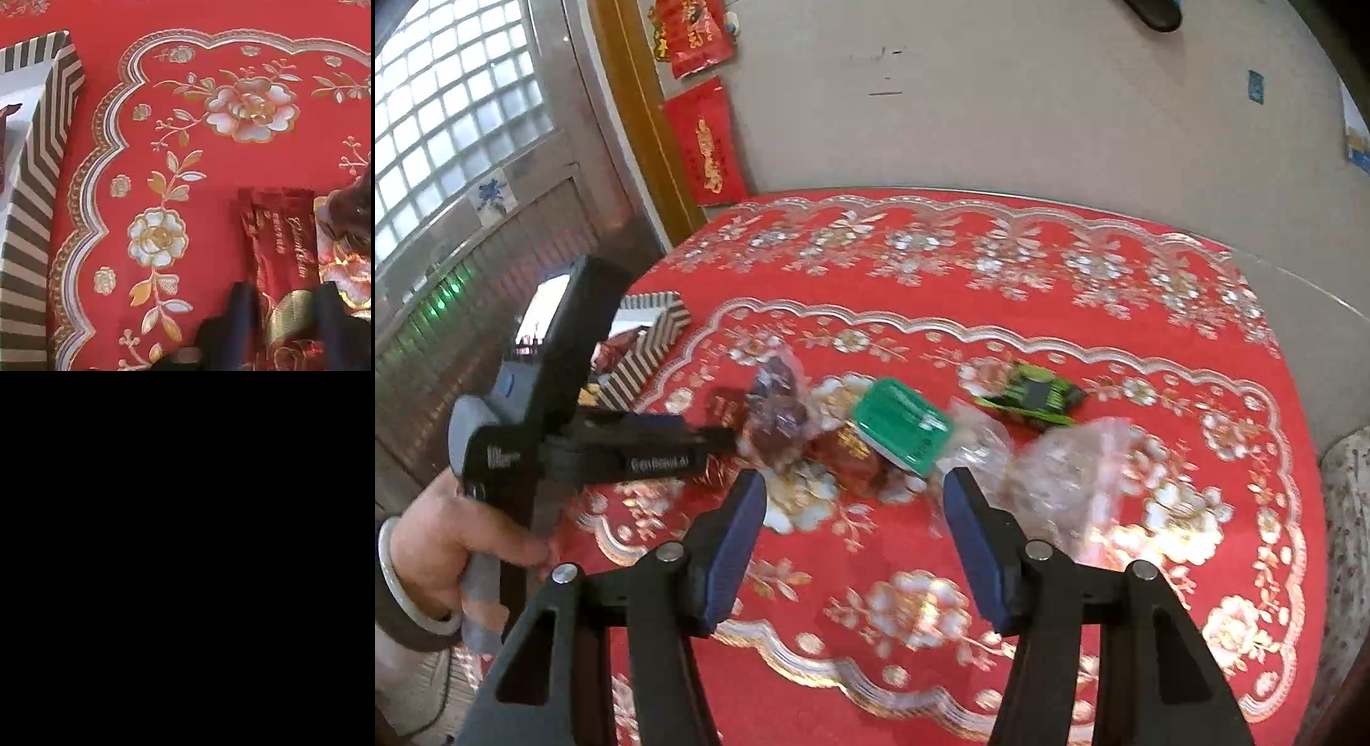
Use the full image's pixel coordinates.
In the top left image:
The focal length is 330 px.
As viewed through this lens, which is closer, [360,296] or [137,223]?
[360,296]

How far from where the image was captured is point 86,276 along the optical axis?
0.464 ft

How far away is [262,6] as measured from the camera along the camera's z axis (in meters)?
0.21

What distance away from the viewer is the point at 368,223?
0.370 ft

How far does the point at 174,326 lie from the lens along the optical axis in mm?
126

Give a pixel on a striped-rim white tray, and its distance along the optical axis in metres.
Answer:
[32,182], 0.137 metres

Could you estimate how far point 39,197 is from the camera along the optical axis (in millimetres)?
142

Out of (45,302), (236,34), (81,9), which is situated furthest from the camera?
(81,9)

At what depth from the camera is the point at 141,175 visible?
0.16 meters

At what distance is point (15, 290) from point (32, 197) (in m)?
0.04

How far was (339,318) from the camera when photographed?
86 mm

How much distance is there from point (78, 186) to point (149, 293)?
0.218ft

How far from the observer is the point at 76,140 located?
17.7 cm

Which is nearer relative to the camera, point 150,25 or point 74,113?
point 74,113

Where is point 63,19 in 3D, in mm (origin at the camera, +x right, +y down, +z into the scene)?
(-112, -136, 241)

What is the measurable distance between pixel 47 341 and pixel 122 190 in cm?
8.0

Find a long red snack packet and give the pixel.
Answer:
(282, 252)

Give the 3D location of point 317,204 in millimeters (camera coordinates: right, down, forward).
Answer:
(59, 8, 139)

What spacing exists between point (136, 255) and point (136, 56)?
0.415 feet
